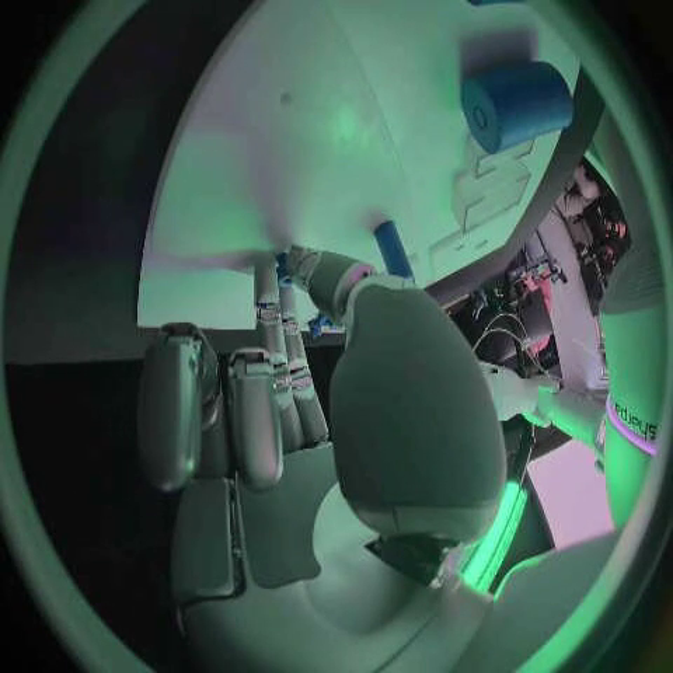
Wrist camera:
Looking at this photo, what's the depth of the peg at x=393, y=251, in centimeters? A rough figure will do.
12 centimeters
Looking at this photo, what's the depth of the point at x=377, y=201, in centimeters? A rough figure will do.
11 centimeters
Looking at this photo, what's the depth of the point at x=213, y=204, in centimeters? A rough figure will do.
7 centimeters
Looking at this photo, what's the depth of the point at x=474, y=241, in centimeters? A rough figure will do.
20 centimeters
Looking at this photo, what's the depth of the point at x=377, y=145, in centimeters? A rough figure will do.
7 centimeters
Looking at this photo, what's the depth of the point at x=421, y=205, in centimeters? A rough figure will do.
13 centimeters
